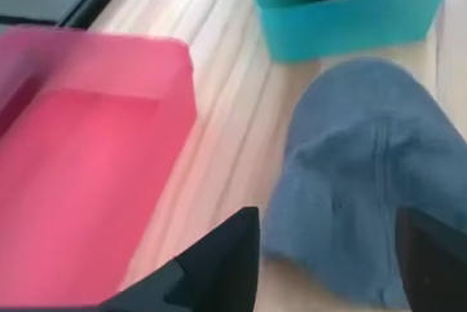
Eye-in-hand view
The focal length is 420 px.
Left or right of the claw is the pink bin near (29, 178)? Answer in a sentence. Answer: The lateral correction needed for the pink bin near (29, 178) is to the left.
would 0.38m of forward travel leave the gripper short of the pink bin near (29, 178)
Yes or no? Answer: no
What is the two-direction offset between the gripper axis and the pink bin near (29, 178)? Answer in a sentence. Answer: The in-plane displacement from the gripper axis to the pink bin near (29, 178) amounts to 0.236m left and 0.084m down.
